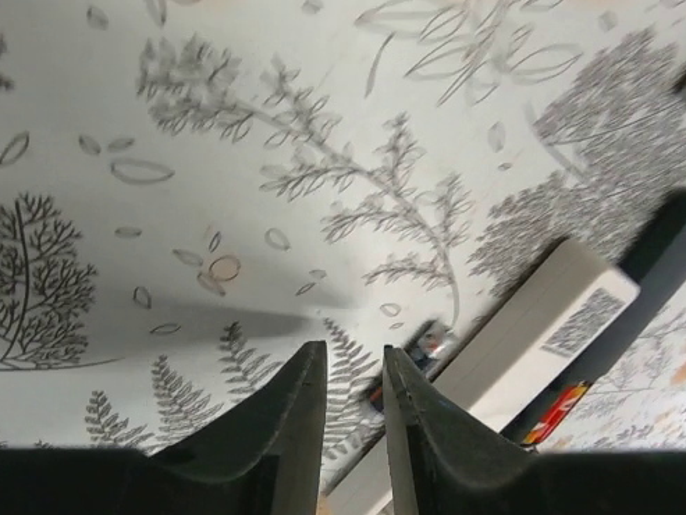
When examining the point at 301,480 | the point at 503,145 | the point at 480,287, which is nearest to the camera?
the point at 301,480

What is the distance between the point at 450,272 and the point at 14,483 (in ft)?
0.484

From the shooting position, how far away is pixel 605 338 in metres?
0.228

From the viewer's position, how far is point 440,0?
0.366 ft

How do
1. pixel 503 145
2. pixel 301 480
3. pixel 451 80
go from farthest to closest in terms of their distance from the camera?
pixel 503 145 > pixel 451 80 > pixel 301 480

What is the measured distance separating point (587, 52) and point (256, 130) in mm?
87

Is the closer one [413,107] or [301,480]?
[301,480]

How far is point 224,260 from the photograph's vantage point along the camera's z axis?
0.421 feet

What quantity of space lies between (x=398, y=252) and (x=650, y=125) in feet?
0.297

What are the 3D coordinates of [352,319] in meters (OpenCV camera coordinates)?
(0.003, 0.019, 0.163)

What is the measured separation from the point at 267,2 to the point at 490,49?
53mm

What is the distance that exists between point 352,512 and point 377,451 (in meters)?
0.032

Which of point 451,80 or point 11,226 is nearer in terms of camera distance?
point 11,226

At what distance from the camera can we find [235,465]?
69 mm

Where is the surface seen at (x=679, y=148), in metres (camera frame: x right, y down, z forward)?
(0.115, -0.037, 0.183)

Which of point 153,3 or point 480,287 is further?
point 480,287

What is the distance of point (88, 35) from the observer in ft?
0.291

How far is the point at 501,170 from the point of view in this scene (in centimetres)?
15.1

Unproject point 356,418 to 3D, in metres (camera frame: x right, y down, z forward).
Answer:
(0.005, 0.060, 0.200)

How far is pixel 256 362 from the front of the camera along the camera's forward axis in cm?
15.5

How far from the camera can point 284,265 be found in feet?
0.449

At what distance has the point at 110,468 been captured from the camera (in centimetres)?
3.3

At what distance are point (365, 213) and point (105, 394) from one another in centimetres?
8.0
